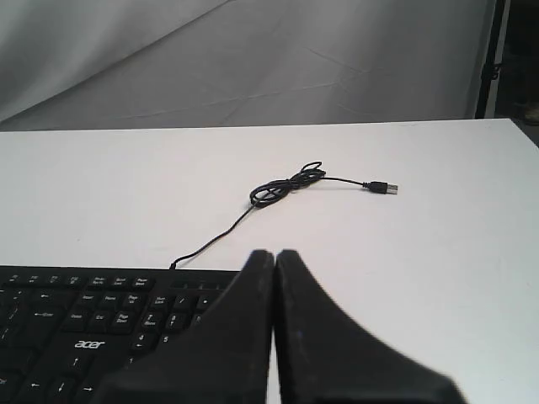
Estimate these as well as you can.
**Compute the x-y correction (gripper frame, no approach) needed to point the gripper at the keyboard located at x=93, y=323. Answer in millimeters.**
136 mm left and 142 mm down

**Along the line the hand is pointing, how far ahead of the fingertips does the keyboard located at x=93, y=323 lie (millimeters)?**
170 mm

